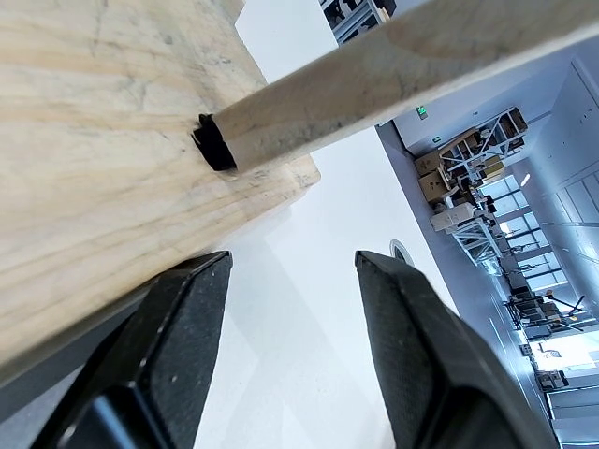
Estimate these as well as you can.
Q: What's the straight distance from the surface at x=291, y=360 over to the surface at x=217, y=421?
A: ~0.042 meters.
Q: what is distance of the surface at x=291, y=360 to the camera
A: ~0.126 meters.
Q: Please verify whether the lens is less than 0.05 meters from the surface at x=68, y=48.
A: No.
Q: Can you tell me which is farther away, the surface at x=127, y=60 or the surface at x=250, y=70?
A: The surface at x=250, y=70.
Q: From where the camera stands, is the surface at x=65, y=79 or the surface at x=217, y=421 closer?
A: The surface at x=65, y=79.
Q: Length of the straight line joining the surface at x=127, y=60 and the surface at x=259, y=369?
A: ~0.110 meters.
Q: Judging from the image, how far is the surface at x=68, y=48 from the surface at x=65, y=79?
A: ~0.009 meters.
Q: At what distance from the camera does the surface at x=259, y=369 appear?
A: ~0.112 meters.
